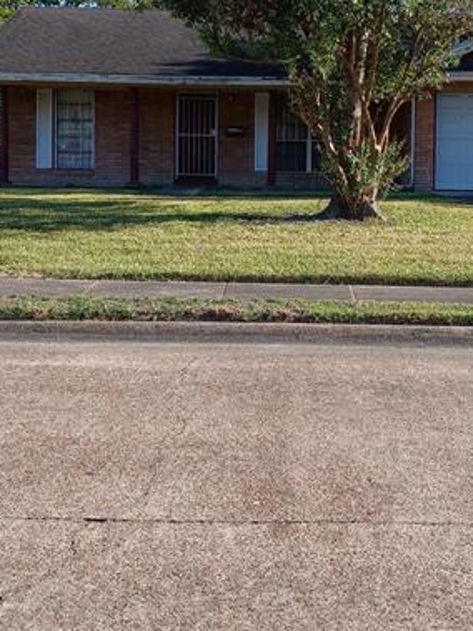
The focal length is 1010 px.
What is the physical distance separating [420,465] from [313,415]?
116 centimetres

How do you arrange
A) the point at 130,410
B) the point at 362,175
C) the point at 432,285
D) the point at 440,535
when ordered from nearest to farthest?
the point at 440,535 < the point at 130,410 < the point at 432,285 < the point at 362,175

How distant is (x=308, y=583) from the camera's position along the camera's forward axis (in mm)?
4014

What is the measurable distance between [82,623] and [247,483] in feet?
5.12

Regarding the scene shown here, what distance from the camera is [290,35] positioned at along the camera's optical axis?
12582 millimetres

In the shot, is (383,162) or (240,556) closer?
(240,556)

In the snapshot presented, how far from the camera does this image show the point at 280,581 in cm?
403

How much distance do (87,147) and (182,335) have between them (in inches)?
632

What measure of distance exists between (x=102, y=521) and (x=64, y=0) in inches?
1618

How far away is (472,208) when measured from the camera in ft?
55.4

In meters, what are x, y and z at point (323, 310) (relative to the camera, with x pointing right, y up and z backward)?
(0.81, 0.05, -9.30)

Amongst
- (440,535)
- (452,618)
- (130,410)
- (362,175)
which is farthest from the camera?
(362,175)

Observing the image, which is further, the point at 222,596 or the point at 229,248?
the point at 229,248

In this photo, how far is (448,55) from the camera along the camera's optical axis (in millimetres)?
14096

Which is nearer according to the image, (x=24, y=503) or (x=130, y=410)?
(x=24, y=503)

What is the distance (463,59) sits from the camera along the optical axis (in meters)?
21.7

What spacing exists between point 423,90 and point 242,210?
155 inches

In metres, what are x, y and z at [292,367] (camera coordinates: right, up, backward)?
(0.44, -0.39, -7.90)

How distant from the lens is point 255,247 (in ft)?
39.8

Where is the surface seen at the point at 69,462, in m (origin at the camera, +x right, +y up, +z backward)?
(-0.87, -0.76, -5.50)

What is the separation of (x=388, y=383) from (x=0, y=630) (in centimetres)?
417

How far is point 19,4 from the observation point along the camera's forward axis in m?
41.9

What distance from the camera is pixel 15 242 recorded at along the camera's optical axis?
41.6ft
